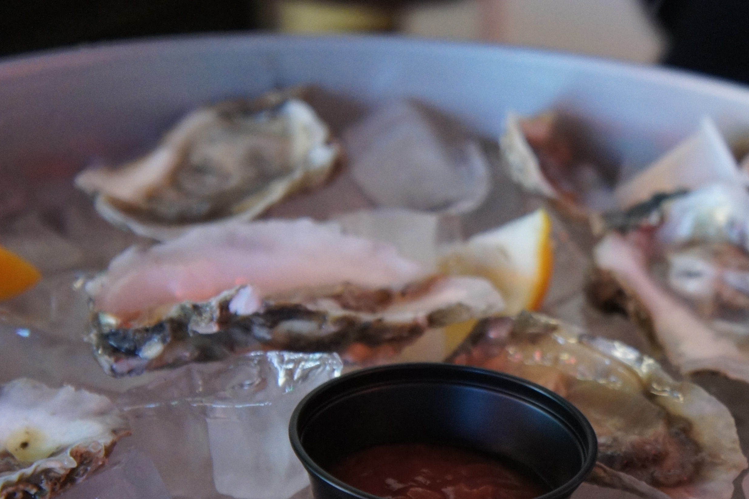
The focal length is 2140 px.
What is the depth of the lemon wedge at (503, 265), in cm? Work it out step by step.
Opposite edges: (438, 261), (552, 261)
Physical span ≈ 3.2 cm
Apparent span = 552 - 438 = 114 px
Distance = focal length · physical span / apparent span = 2140 · 3.2 / 114 = 60.1 cm
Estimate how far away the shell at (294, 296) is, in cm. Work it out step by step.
Opposite edges: (91, 319), (502, 296)
Physical span ≈ 11.0 cm
Apparent span = √((502 - 91)² + (319 - 296)²) = 412 px
Distance = focal length · physical span / apparent span = 2140 · 11.0 / 412 = 57.1 cm
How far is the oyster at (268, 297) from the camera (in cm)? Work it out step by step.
Opposite edges: (91, 310), (497, 288)
Physical span ≈ 10.9 cm
Apparent span = √((497 - 91)² + (310 - 288)²) = 407 px
Distance = focal length · physical span / apparent span = 2140 · 10.9 / 407 = 57.3 cm
